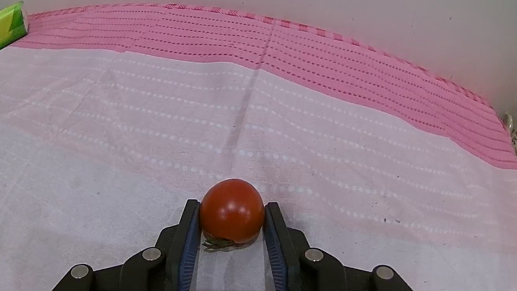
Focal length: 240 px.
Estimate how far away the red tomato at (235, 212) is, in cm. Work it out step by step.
Physical span ≈ 3.0 cm
Endpoints: (199, 216), (264, 210)
Apparent span = √((264 − 199)² + (216 − 210)²) = 65 px
Distance from the camera = focal length × physical span / apparent span = 240 × 3.0 / 65 = 11.1 cm
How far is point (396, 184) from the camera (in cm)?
14.8
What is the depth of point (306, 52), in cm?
25.4
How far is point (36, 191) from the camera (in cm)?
12.0
